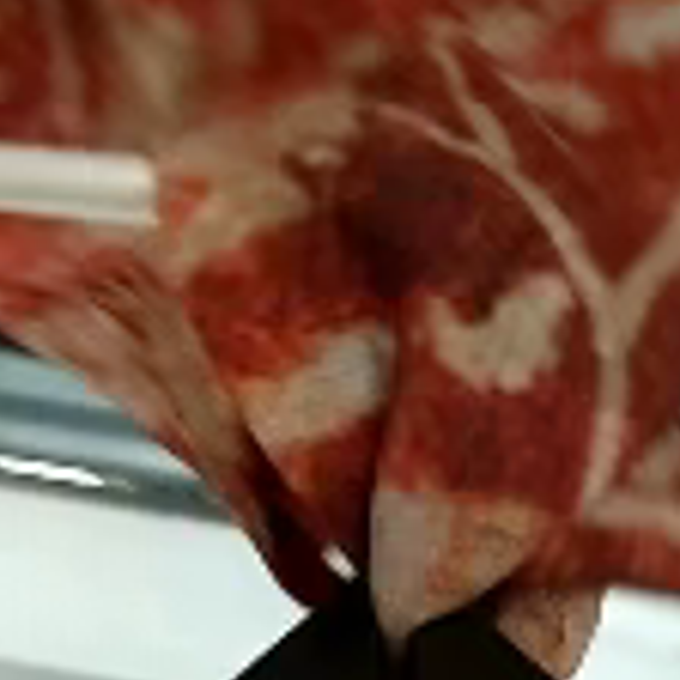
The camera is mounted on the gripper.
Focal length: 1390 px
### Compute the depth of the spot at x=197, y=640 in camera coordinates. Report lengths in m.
approx. 0.464 metres

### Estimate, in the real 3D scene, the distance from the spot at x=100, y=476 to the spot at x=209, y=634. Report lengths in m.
approx. 0.065 metres

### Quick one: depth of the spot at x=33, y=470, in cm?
approx. 45.7 centimetres

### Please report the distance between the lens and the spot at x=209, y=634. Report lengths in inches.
approx. 18.2 inches

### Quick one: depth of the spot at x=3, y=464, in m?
approx. 0.458 metres

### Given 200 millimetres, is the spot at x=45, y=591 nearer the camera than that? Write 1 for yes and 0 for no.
0

